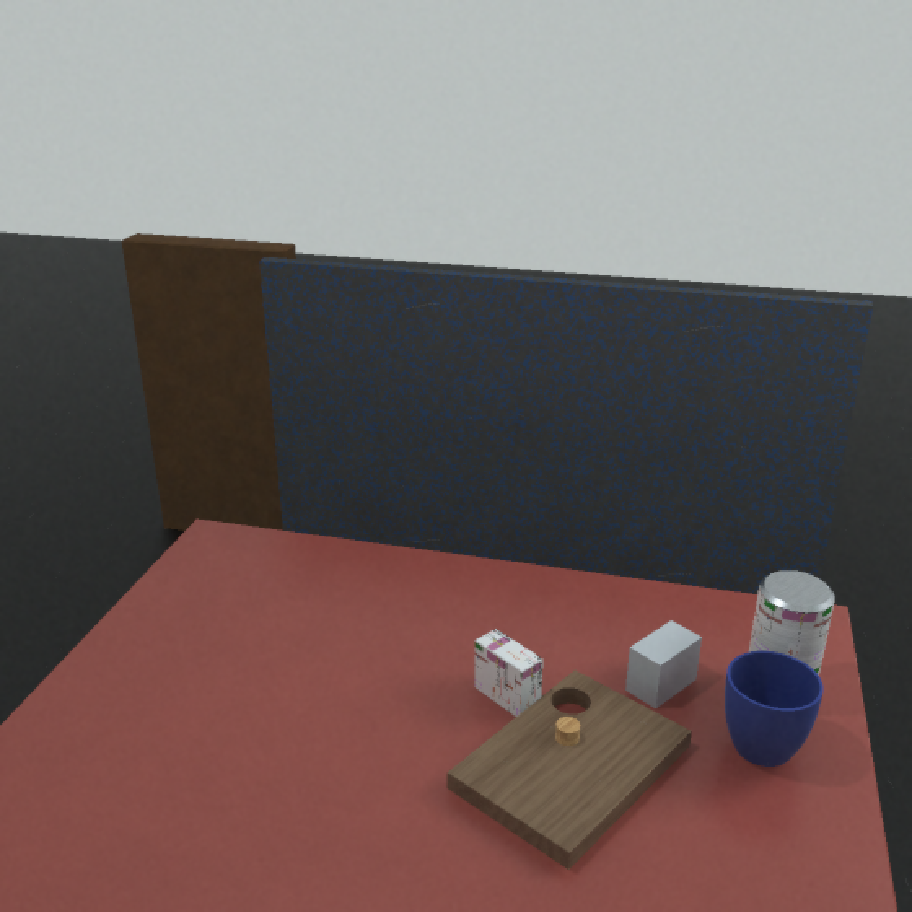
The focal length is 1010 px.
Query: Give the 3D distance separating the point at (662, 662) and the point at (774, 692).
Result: 104 millimeters
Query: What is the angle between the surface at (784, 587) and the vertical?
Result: 90°
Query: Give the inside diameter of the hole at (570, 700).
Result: 37 millimeters
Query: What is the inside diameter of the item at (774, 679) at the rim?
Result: 75 millimeters
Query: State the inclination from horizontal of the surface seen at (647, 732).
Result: 0°
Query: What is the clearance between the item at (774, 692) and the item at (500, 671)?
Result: 163 millimeters
